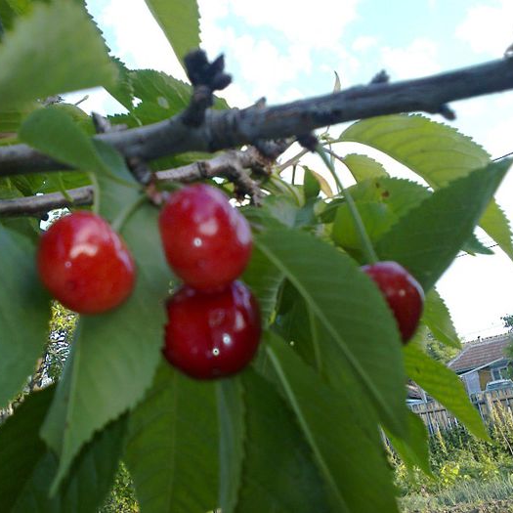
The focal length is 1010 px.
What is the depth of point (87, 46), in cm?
18.0
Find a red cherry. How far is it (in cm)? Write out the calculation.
Pixel: (204, 237)
Edges: (183, 189), (225, 284)
Size in the image = sqrt((225 - 183)^2 + (284 - 189)^2) = 104 px
Real size: about 2.1 cm
Distance from the camera = focal length * real size / size in the image = 1010 * 2.1 / 104 = 20.4 cm
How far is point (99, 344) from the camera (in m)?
0.197
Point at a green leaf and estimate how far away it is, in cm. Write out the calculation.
Pixel: (112, 344)
Edges: (57, 482), (156, 212)
Size in the image = sqrt((156 - 57)^2 + (482 - 212)^2) = 288 px
Real size: about 5.6 cm
Distance from the camera = focal length * real size / size in the image = 1010 * 5.6 / 288 = 19.6 cm
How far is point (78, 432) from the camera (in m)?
0.187
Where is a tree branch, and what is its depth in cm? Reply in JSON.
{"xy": [84, 194], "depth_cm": 28.4}
